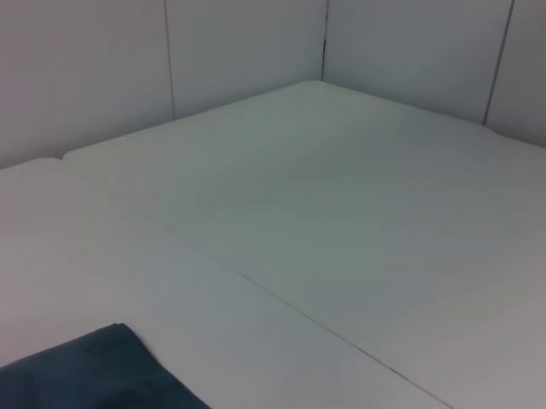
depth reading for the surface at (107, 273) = 51.8 centimetres
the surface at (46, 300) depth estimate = 48.0 centimetres
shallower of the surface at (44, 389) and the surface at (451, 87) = the surface at (44, 389)
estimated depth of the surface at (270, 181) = 70.3 centimetres
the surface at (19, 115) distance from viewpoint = 73.3 centimetres
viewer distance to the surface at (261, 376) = 40.7 centimetres
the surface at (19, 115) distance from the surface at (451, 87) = 70.0 centimetres
